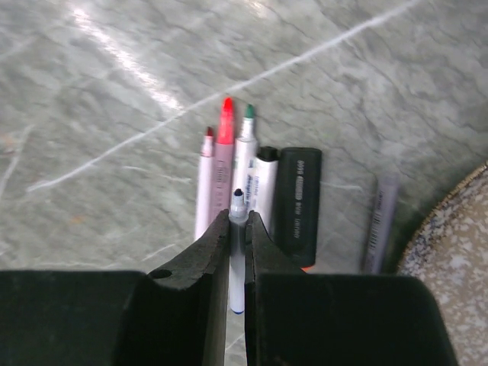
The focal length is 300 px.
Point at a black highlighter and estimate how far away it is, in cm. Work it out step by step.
Location: (297, 191)
Endpoints: (274, 206), (318, 209)
Span in the image = √((318 - 274)² + (209 - 206)²) = 44 px
Real span ≈ 2.6 cm
Distance = focal length × real span / span in the image = 300 × 2.6 / 44 = 17.7 cm
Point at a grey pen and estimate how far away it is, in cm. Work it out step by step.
Location: (389, 182)
Endpoints: (372, 221), (391, 224)
Span in the image = √((391 - 372)² + (224 - 221)²) = 19 px
Real span ≈ 1.1 cm
Distance = focal length × real span / span in the image = 300 × 1.1 / 19 = 17.4 cm
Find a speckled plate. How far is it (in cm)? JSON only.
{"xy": [446, 253], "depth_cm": 17.9}
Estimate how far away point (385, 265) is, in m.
0.196
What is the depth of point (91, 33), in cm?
17.0
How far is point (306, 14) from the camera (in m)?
0.155
